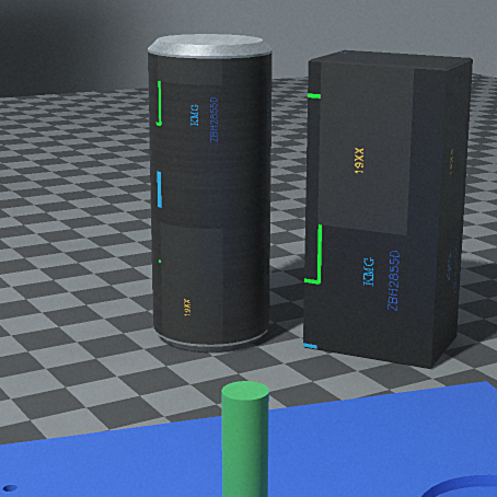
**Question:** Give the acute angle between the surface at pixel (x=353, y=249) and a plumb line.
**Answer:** 0°.

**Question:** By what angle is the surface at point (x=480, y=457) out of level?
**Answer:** 0°.

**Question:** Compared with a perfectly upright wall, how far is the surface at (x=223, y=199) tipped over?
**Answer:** 0°.

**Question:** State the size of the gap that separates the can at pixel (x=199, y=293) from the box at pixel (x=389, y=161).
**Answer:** 1.9 centimetres.

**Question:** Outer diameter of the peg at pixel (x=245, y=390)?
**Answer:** 1.2 centimetres.

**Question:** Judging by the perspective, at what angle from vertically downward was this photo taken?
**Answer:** 74°.

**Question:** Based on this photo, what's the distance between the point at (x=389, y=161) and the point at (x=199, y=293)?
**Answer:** 9.9 centimetres.

